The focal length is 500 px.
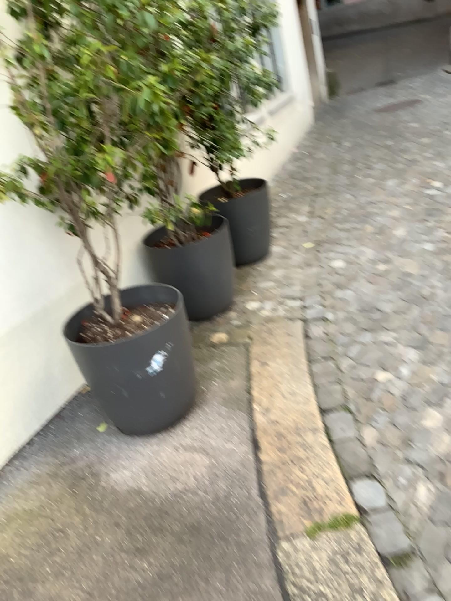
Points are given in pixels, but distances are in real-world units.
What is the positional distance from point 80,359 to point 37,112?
1012mm

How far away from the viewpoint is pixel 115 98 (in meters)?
1.95

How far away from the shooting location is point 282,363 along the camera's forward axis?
255cm

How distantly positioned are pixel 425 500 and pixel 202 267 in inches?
68.2

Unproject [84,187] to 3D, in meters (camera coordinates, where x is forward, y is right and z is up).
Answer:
(2.12, -0.60, 0.47)

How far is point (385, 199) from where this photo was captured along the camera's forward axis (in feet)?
14.3

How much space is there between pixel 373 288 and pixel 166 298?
4.36 feet

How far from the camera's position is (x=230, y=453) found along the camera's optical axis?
2061mm

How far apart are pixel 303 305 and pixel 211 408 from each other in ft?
3.30

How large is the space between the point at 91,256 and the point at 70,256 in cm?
56

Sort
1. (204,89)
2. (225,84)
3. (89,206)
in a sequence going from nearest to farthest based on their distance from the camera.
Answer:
1. (89,206)
2. (204,89)
3. (225,84)

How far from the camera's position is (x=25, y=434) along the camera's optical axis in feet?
7.86

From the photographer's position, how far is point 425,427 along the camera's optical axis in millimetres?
1944

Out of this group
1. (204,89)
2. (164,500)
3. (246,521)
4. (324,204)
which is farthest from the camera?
(324,204)

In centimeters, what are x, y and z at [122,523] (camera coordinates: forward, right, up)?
(185, -38, -83)

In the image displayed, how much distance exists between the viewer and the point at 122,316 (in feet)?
7.43

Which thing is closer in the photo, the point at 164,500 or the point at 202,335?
the point at 164,500

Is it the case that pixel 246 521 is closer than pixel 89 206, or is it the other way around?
pixel 246 521

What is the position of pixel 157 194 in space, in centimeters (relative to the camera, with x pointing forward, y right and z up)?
(270, -37, 56)

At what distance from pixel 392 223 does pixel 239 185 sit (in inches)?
48.3

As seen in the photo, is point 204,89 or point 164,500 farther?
point 204,89

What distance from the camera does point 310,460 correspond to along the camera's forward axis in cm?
193

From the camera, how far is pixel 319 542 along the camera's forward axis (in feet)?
5.29
